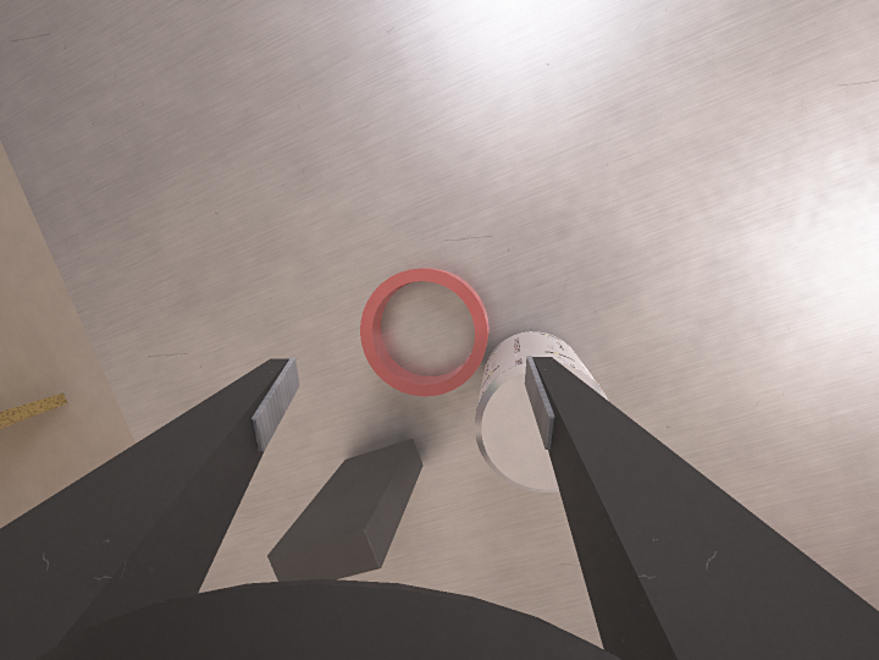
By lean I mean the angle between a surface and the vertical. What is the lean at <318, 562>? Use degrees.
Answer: 90
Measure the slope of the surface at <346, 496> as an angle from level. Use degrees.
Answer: 90
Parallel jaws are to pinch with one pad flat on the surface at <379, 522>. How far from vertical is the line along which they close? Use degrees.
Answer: 90
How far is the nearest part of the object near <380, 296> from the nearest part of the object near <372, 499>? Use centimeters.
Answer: 4.3
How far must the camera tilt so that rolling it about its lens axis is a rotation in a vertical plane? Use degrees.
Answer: 78
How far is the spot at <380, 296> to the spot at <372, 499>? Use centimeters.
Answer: 13.8
